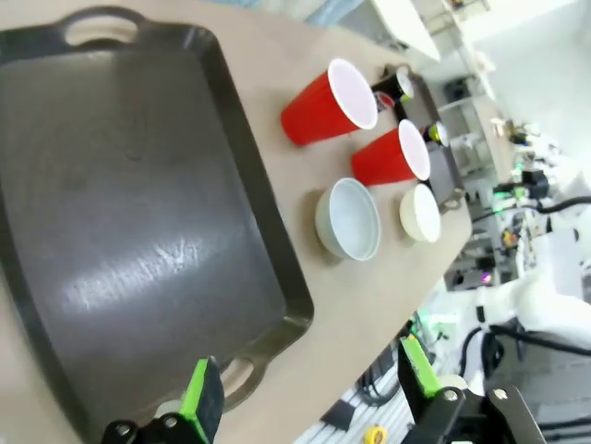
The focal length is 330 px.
(1) distance camera pixel (548, 114)
(Unit: centimeters)
Solution: 260.5
(2) the depth at pixel (6, 309), in centimeters?
Solution: 18.7
(3) what is distance between pixel (548, 114) and pixel (517, 255)
(Unit: centimeters)
Solution: 183.9
(4) Relative to the camera, is pixel (452, 112) farther off than pixel (203, 425)?
Solution: Yes
(5) Which lies at the greater depth: pixel (315, 276) or pixel (517, 255)?
Solution: pixel (517, 255)
(6) I'm wondering how far pixel (203, 425) is from pixel (315, 276). (Unit: centimeters)
Solution: 36.2
(7) What's the depth to pixel (30, 90), in centimeters?
Solution: 22.3
